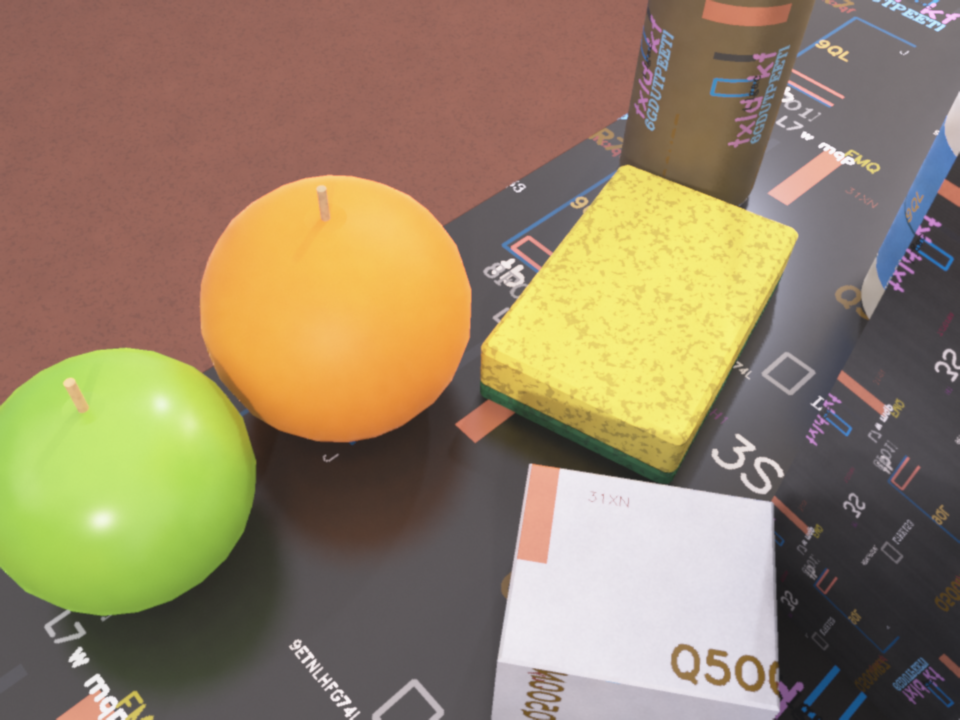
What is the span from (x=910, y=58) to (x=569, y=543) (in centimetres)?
32.7

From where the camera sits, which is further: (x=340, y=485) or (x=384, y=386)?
(x=340, y=485)

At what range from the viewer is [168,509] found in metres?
0.215

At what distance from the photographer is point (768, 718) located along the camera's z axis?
203mm

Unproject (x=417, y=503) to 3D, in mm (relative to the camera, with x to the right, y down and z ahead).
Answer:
(-19, 43, 275)

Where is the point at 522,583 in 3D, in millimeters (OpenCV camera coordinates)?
(10, 52, 215)

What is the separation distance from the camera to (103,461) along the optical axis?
0.691ft

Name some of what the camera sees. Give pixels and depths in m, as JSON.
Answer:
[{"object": "box", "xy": [638, 604], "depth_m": 0.212}]

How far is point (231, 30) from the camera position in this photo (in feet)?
5.352

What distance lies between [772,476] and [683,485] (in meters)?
0.028

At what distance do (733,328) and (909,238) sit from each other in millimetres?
66

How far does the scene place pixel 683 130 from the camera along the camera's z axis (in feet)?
1.055

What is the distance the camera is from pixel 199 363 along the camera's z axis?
1.167 metres

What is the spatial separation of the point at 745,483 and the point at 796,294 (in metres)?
0.085

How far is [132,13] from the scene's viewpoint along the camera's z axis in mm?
1657

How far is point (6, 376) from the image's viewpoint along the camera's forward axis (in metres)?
1.147

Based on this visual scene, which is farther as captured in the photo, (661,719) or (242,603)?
(242,603)

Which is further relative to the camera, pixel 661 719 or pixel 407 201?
pixel 407 201
